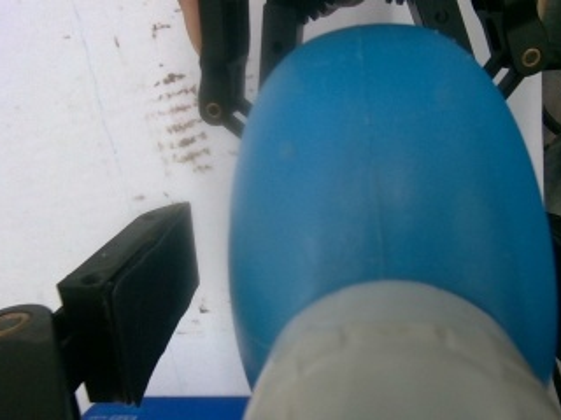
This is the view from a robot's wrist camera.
larger camera distance the surface at (332, 252) or the surface at (556, 63):
the surface at (556, 63)
true distance the surface at (167, 93) to the surface at (213, 191):
7.7 cm
distance the surface at (332, 252) to the surface at (151, 205):
26.3 cm
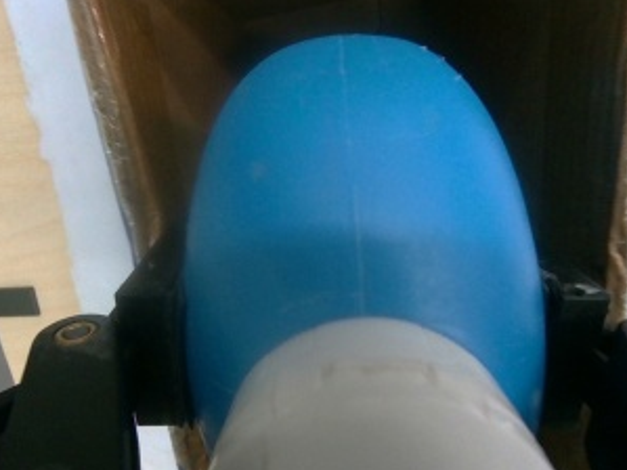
true distance the surface at (405, 99) to the surface at (621, 131):
4.1 cm
distance the surface at (607, 242) to the surface at (290, 185):
6.3 cm
